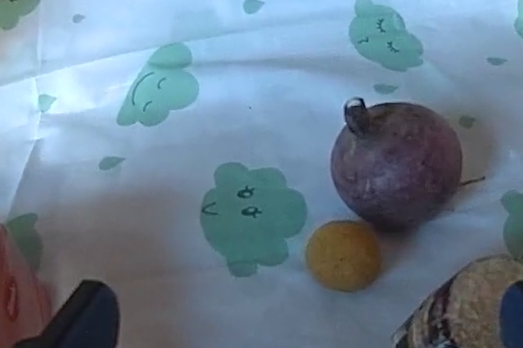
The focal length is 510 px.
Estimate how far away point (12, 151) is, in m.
0.263
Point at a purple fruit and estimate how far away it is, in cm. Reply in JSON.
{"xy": [393, 156], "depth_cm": 18.1}
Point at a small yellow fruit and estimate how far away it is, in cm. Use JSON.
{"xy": [342, 251], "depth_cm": 17.1}
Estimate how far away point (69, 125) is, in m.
0.282
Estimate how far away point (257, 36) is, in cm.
32.1
